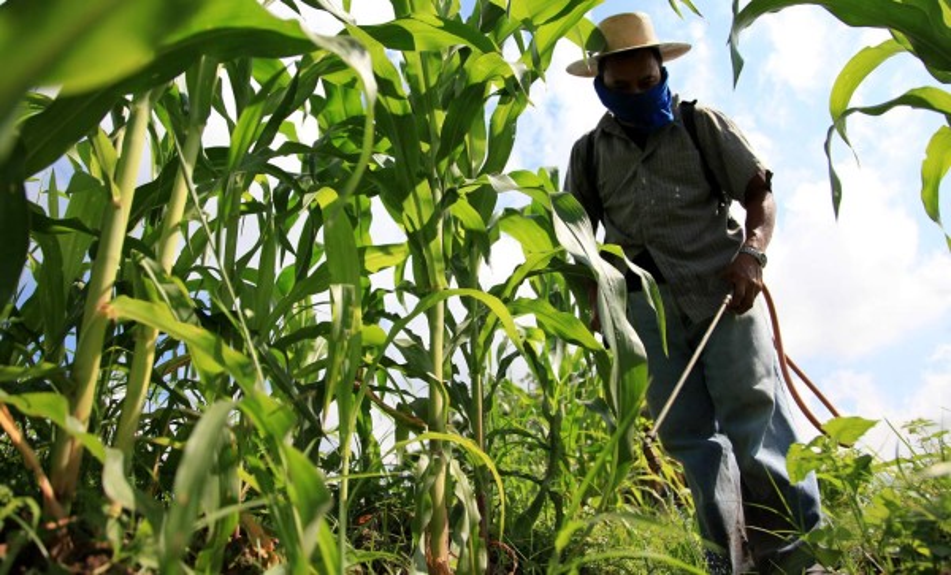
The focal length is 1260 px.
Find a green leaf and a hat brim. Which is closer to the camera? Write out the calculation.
Green leaf: at (609, 311), depth ~ 237.2 cm
Hat brim: at (593, 59), depth ~ 345.5 cm
Depths: 237.2 < 345.5
Answer: green leaf
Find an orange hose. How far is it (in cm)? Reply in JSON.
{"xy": [794, 368], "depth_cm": 358.5}
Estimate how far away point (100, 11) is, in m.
1.64
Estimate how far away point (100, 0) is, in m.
1.63
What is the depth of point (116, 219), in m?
2.20
